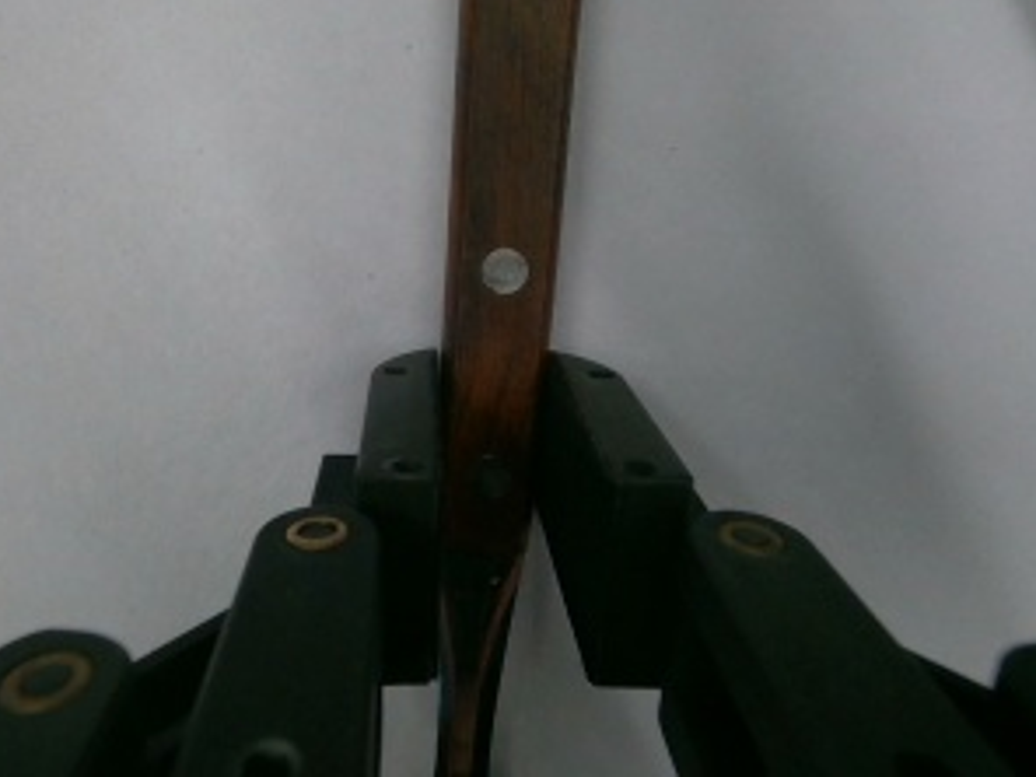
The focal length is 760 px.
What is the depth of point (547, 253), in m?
0.082
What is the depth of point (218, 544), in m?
0.106
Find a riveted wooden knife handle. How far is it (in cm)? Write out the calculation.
Location: (530, 131)
Endpoints: (441, 350), (542, 359)
Size in the image = sqrt((542 - 441)**2 + (359 - 350)**2) = 101 px
True size ~ 1.1 cm
Depth = focal length * true size / size in the image = 760 * 1.1 / 101 = 8.3 cm
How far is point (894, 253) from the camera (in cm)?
10.6
